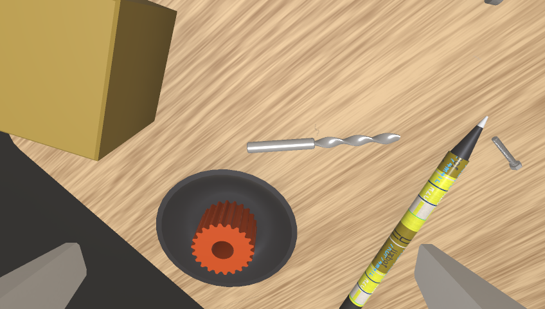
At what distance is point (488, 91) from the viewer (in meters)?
0.15

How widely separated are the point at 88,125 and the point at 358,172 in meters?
0.13

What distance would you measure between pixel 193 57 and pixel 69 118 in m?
0.06

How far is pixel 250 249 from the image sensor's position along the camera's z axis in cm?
15.5

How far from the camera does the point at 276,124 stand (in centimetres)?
15.6

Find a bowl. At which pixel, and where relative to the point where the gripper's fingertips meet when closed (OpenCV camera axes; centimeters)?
[231,188], offset (-1.5, -1.3, 7.5)

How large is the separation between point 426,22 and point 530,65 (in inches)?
2.21

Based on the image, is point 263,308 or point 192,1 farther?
point 263,308

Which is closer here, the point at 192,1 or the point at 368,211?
the point at 192,1

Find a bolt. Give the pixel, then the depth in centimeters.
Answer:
(507, 154), 15.6 centimeters

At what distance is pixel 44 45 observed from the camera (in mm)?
91

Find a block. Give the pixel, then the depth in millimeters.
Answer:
(81, 71), 94 millimeters

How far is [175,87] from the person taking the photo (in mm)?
149

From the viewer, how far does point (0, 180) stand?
6.75 inches

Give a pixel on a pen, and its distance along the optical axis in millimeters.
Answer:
[414,218], 164 millimeters

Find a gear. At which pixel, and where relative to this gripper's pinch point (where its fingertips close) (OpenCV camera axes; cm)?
[227, 229], offset (-1.5, 0.6, 5.9)

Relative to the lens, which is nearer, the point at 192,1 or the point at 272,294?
the point at 192,1

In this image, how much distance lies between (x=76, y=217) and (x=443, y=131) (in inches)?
8.40

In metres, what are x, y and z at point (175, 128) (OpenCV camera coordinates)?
(-0.051, -0.014, 0.157)

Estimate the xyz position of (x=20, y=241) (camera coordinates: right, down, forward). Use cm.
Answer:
(-15.8, 5.5, 18.8)

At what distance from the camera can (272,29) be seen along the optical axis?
5.46 inches

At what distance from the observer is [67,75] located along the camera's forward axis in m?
0.09
